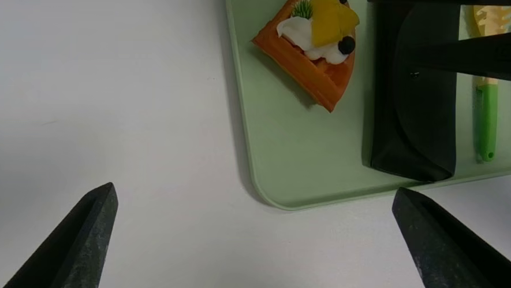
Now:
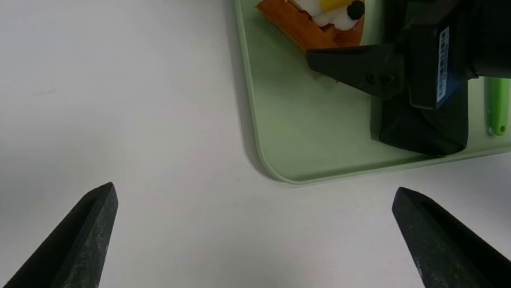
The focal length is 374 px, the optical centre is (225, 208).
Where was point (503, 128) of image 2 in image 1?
[491, 154]
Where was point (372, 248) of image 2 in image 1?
[364, 270]
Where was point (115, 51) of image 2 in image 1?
[117, 82]
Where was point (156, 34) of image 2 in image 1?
[156, 66]
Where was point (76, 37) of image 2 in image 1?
[81, 70]
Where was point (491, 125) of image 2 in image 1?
[480, 151]
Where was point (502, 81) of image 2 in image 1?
[490, 106]
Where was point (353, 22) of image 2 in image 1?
[343, 57]
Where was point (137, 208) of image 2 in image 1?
[136, 231]
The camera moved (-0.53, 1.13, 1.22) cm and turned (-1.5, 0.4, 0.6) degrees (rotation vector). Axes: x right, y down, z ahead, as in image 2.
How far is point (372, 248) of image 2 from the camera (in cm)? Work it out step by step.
In image 1: (364, 270)
Lens distortion: small
With the camera's turn undone = (364, 270) rotated by (1.5, -0.4, -0.6) degrees = (361, 258)
Disparity in x = 361 − 372 = -11 px
Pixels from centre = 361 − 225 = 136 px
Depth = (focal length × move right − pixels from centre × move ahead) ÷ disparity = (374 × (-0.53) − 136 × 1.22) ÷ (-11) = (-198.22 − 165.92) ÷ (-11) = -364.14 ÷ (-11) = 33.1 cm
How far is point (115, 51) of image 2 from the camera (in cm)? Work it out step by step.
In image 1: (117, 82)
Lens distortion: small
With the camera's turn undone = (117, 82) rotated by (1.5, -0.4, -0.6) degrees = (112, 72)
Disparity in y = 72 − 51 = 21 px
Pixels from centre = 72 − 208 = -136 px
Depth = (focal length × move down − pixels from centre × move ahead) ÷ disparity = (374 × 1.13 − (-136) × 1.22) ÷ 21 = (422.62 − (-165.92)) ÷ 21 = 588.54 ÷ 21 = 28.0 cm
